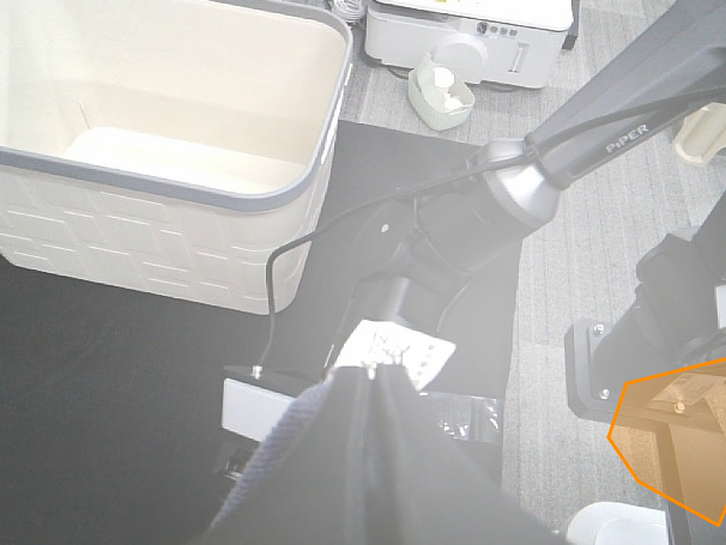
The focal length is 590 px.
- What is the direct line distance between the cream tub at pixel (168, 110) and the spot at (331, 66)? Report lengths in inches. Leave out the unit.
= 8.5
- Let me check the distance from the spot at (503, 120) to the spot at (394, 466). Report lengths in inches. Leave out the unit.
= 75.4
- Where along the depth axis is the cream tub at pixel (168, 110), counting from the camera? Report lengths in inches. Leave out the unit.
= 27.3
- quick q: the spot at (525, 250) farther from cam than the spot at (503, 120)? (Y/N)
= N
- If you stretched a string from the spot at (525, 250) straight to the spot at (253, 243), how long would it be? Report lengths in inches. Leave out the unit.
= 46.9
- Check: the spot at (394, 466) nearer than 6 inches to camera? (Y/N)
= Y
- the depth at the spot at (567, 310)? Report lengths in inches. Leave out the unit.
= 57.7
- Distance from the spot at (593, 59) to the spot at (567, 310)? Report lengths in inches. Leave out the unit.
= 43.2
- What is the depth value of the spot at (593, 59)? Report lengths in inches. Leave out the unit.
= 82.0
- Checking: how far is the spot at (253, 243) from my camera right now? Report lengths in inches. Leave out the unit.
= 19.3
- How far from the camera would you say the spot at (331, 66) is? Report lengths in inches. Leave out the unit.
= 23.8
